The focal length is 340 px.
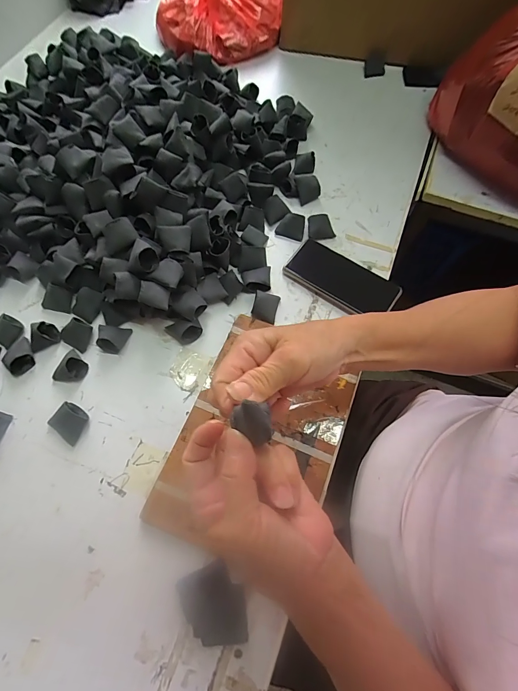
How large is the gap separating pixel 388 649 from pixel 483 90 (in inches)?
26.25

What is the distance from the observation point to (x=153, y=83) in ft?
1.803

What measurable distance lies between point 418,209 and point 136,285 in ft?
1.667

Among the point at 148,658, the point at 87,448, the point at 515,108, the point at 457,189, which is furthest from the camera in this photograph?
the point at 457,189

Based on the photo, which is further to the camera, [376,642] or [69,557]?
[69,557]

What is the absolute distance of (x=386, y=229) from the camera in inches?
21.41

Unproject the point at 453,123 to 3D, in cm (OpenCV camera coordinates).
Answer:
(31.8, -36.3, 55.4)

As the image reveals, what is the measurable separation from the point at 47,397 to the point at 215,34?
764 mm

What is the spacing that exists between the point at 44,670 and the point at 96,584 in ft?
0.261

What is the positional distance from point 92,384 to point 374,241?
465 millimetres

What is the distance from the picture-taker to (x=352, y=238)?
0.538 m

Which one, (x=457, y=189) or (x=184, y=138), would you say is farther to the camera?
(x=457, y=189)

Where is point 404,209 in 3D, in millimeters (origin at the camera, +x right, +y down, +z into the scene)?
(241, -225, 560)

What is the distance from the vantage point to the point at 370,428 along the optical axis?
0.460 m

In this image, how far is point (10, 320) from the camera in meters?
0.467

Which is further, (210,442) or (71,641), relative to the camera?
(71,641)

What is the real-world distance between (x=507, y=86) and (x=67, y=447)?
744 mm

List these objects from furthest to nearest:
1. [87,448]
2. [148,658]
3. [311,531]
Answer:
[87,448], [148,658], [311,531]

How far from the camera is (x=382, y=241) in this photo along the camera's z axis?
538mm

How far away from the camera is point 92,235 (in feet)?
1.523

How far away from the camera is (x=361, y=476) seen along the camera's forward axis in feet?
1.329

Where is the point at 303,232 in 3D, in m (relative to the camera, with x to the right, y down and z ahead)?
(0.071, -0.180, 0.539)

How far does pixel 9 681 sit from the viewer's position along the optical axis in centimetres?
32.6
